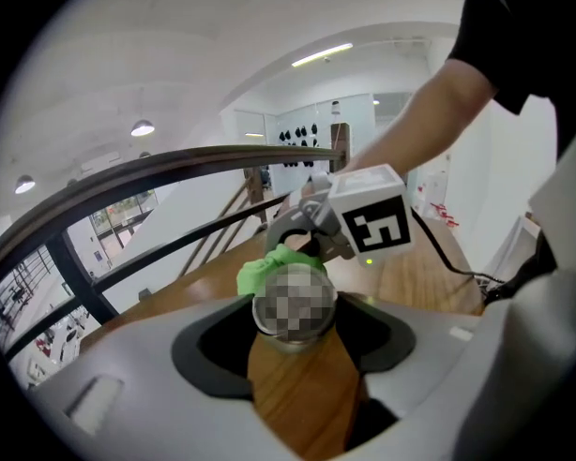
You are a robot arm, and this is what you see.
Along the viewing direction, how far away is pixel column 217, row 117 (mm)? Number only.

2131

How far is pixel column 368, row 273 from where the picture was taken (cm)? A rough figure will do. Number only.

26

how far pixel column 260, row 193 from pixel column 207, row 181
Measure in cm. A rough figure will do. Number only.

80

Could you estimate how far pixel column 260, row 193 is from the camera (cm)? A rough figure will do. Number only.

217

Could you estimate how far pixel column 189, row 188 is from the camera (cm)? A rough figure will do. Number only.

149

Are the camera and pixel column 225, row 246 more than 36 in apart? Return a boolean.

True

